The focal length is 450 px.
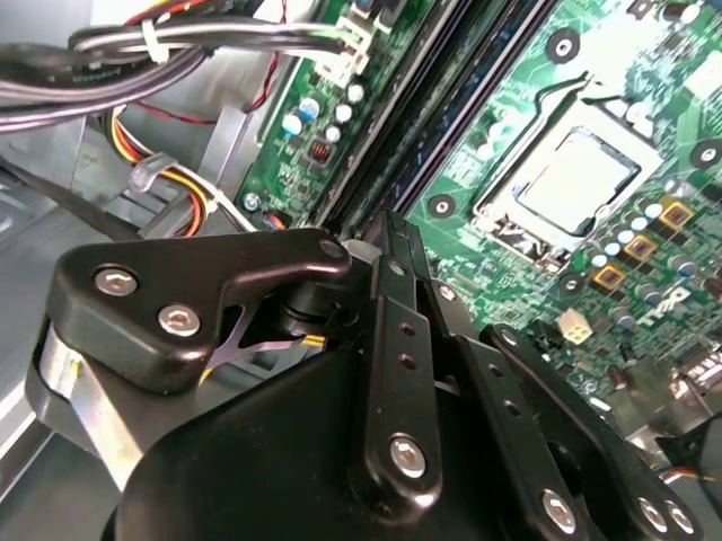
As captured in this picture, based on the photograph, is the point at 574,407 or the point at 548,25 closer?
the point at 574,407

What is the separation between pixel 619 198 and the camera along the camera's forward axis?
183 millimetres

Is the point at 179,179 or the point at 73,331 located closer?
the point at 73,331

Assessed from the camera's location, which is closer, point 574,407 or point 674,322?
point 574,407

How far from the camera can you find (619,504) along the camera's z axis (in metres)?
0.081

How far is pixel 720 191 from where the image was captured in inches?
7.21

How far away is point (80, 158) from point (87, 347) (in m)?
0.130

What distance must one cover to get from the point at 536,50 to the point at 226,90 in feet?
0.413

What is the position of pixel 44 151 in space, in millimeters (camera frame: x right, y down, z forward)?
(-105, -38, 147)

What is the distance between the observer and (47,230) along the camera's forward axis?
0.459 ft

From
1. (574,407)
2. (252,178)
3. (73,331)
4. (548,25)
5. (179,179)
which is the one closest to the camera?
(73,331)

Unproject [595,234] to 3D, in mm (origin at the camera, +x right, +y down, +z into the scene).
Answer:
(103, -14, 195)

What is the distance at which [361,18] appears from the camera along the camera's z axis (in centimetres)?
15.0

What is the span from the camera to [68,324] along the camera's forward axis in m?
0.070

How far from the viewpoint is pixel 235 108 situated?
188mm

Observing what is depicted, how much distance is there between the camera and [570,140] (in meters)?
0.173

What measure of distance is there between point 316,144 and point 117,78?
0.075 meters

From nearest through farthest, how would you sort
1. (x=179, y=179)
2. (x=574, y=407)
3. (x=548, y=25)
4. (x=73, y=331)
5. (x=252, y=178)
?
(x=73, y=331) < (x=574, y=407) < (x=548, y=25) < (x=179, y=179) < (x=252, y=178)

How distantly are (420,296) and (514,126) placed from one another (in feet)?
0.299

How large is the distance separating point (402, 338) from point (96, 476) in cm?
17.1

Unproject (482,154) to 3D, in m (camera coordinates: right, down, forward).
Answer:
(0.050, -0.046, 0.182)

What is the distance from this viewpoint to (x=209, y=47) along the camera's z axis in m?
0.131

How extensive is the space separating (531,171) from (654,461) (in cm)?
15.7
